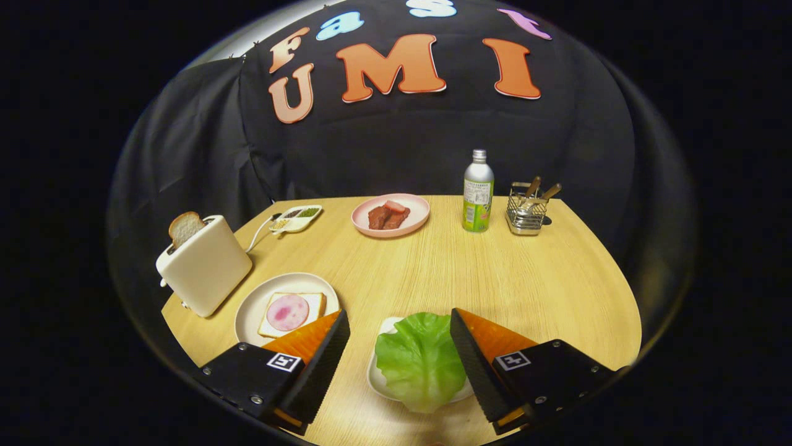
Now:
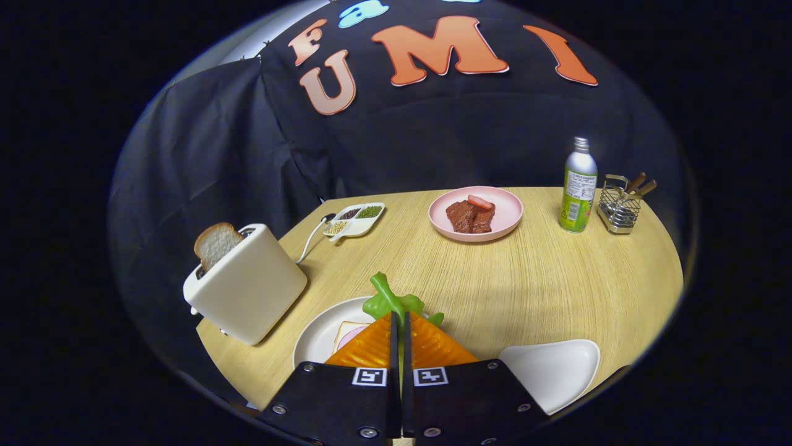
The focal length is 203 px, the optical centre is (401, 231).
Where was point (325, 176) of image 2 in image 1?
[278, 179]
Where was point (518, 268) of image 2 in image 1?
[413, 259]
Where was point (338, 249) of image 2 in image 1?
[279, 241]
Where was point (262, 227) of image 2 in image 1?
[220, 217]
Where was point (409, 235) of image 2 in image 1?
[334, 232]
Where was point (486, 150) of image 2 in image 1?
[414, 162]
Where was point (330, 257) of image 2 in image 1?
[272, 248]
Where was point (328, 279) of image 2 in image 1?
[268, 265]
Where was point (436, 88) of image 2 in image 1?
[379, 105]
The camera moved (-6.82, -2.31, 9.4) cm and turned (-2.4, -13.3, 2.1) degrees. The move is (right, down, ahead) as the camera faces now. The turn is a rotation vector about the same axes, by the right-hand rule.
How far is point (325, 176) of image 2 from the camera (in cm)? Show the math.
Same point in image 1: (278, 179)
Lens distortion: too large to triangulate
Depth by eye: about 101.6 cm
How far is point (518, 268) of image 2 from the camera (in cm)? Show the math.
Same point in image 1: (413, 259)
Lens distortion: too large to triangulate
Depth by eye: about 26.9 cm
